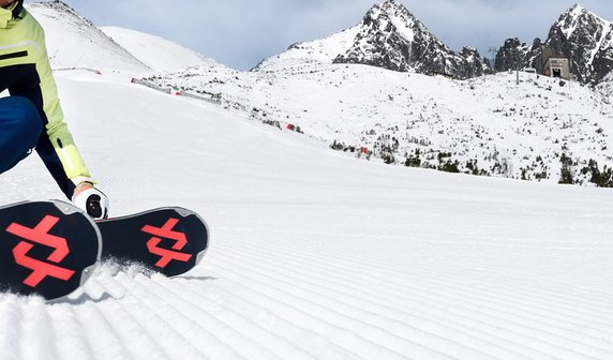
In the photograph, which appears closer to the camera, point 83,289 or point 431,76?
point 83,289

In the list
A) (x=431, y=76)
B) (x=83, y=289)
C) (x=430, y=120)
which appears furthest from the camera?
(x=431, y=76)

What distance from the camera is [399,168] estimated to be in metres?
15.9

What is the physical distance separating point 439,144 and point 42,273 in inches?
975

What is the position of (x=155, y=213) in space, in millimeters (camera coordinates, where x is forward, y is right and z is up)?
(2913, -722, -159)

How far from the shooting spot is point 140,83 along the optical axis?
31.4 meters

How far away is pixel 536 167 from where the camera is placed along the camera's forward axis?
22.1 metres

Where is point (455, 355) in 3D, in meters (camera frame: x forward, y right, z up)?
(1.78, 0.40, -0.48)

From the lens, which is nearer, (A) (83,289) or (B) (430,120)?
(A) (83,289)

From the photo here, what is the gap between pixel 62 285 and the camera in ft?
6.68

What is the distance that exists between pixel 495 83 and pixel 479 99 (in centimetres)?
487

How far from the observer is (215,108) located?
24739 millimetres

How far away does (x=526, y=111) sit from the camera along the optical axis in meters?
32.1

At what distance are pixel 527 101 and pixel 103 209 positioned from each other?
3403 centimetres

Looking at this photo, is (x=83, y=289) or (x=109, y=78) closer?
(x=83, y=289)

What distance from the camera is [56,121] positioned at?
3.12 m

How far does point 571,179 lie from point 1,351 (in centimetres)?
1742

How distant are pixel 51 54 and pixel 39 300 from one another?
5086cm

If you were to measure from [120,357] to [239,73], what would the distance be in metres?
41.1

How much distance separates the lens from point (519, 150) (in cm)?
2522

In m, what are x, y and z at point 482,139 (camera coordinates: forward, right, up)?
(26.62, 7.22, 1.72)

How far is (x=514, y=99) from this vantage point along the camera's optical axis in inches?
1374

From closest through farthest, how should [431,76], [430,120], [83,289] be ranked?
[83,289] → [430,120] → [431,76]
